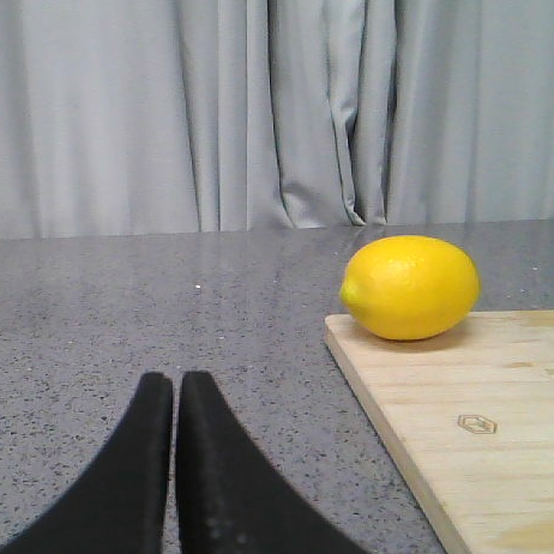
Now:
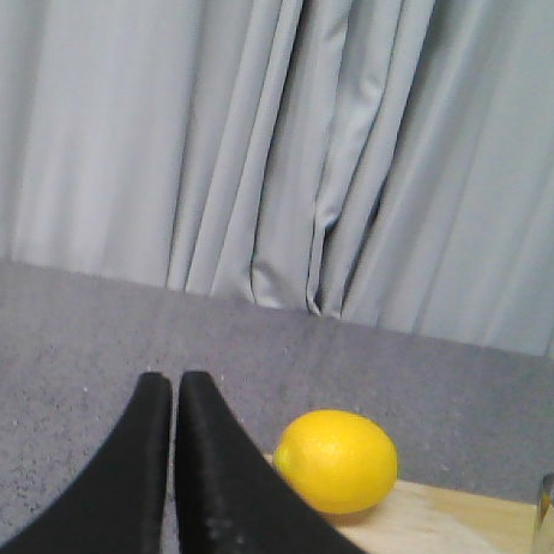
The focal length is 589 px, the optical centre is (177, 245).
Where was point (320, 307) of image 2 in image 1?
[363, 216]
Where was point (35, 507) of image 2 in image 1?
[105, 397]
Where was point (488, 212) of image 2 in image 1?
[512, 78]
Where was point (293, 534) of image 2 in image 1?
on the gripper
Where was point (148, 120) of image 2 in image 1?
[142, 60]
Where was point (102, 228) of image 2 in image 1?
[123, 184]
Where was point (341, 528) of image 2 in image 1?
[433, 351]
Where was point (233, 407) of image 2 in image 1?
[292, 298]
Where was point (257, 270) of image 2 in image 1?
[288, 194]
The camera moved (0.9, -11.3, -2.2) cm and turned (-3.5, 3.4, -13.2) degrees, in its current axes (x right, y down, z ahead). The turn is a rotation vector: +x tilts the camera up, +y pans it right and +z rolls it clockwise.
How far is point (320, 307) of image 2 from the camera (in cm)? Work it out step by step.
Same point in image 1: (363, 216)
Lens distortion: small
Corrected for the turn = (363, 216) rotated by (3.5, -3.4, 13.2) degrees = (332, 220)
Parallax in y = 220 − 307 = -87 px
Pixels from centre = 220 − 245 = -25 px
Depth = (focal length × move down − pixels from centre × move ahead) / parallax = (589 × (-11.3) − (-25) × (-2.2)) / (-87) = (-6655.7 − 55) / (-87) = -6710.7 / (-87) = 77.1 cm
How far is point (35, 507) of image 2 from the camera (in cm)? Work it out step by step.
Same point in image 1: (105, 397)
Lens distortion: small
Corrected for the turn = (105, 397) rotated by (3.5, -3.4, 13.2) degrees = (42, 337)
Parallax in y = 337 − 507 = -170 px
Pixels from centre = 337 − 245 = 92 px
Depth = (focal length × move down − pixels from centre × move ahead) / parallax = (589 × (-11.3) − 92 × (-2.2)) / (-170) = (-6655.7 − (-202.4)) / (-170) = -6453.3 / (-170) = 38.0 cm
